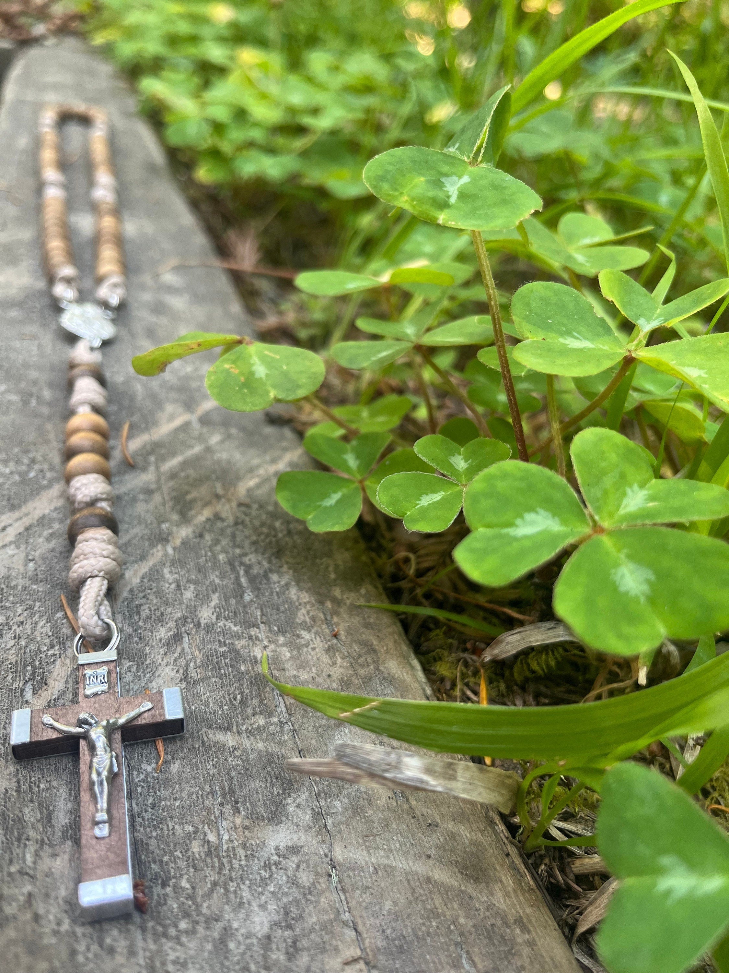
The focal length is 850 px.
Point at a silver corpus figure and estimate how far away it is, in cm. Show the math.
Location: (98, 756)
Opposite edges: (92, 713), (101, 837)
Apparent size = √((101 - 92)² + (837 - 713)²) = 124 px
Physical size ≈ 2.0 cm
Depth = focal length · physical size / apparent size = 850 · 2.0 / 124 = 13.7 cm
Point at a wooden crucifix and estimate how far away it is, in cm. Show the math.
Location: (101, 769)
Opposite edges: (104, 918), (113, 626)
Apparent size = √((113 - 104)² + (918 - 626)²) = 292 px
Physical size ≈ 4.8 cm
Depth = focal length · physical size / apparent size = 850 · 4.8 / 292 = 14.0 cm
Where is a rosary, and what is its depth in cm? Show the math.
Location: (92, 543)
Opposite edges: (75, 105), (104, 917)
Apparent size = √((104 - 75)² + (917 - 105)²) = 813 px
Physical size ≈ 15.1 cm
Depth = focal length · physical size / apparent size = 850 · 15.1 / 813 = 15.8 cm
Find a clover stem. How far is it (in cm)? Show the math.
Location: (500, 342)
Opposite edges: (476, 230), (525, 461)
Apparent size = √((525 - 476)² + (461 - 230)²) = 236 px
Physical size ≈ 4.3 cm
Depth = focal length · physical size / apparent size = 850 · 4.3 / 236 = 15.5 cm
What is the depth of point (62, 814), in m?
0.134
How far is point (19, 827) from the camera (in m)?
0.131
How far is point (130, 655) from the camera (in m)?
0.156
